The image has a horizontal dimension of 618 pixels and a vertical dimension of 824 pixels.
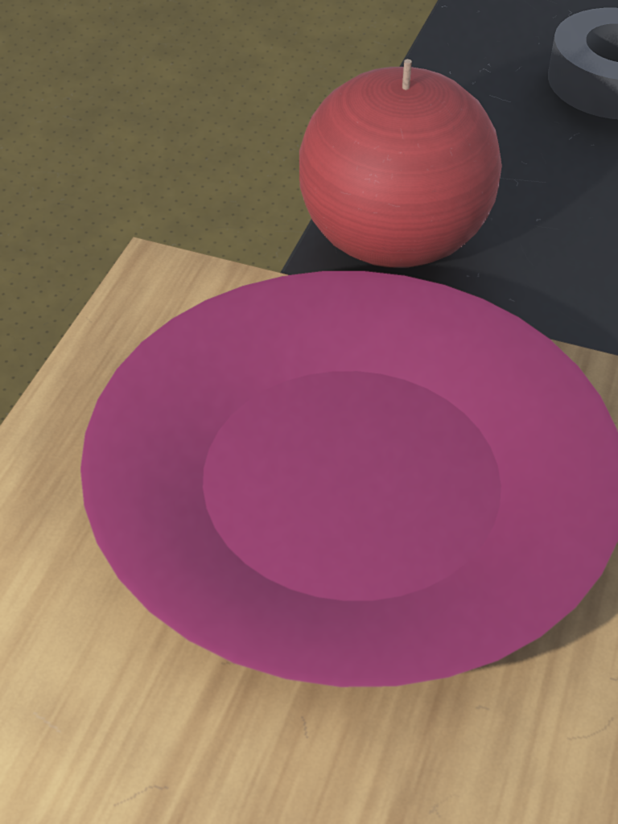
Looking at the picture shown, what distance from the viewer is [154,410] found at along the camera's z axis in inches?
15.77

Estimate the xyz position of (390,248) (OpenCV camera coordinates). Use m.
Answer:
(0.028, -0.057, 0.438)

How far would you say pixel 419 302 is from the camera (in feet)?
1.421

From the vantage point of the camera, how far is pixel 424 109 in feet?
1.395

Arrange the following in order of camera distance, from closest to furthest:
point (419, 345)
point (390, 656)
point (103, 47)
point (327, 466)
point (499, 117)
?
point (390, 656), point (327, 466), point (419, 345), point (499, 117), point (103, 47)

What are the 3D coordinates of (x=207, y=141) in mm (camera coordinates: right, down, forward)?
(-132, -352, 1641)

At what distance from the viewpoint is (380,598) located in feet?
1.192

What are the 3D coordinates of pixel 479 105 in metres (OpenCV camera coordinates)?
(0.060, -0.108, 0.444)

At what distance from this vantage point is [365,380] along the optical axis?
42.3 cm

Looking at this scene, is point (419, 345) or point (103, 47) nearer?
point (419, 345)

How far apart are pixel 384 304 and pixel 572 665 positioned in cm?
14.3

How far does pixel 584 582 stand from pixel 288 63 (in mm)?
1520

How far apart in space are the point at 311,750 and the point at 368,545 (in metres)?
0.067

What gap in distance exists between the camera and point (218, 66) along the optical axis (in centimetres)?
176.2

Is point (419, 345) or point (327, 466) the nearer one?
point (327, 466)

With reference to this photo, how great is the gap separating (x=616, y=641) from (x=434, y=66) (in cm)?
30.2

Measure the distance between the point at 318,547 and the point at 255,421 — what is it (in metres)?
0.054

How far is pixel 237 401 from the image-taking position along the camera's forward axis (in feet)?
1.358

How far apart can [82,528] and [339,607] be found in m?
0.084

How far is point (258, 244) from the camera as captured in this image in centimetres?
150.1

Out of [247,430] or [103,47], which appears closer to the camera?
[247,430]

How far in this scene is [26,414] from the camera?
41.6cm

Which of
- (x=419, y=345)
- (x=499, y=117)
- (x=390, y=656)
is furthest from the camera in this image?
(x=499, y=117)
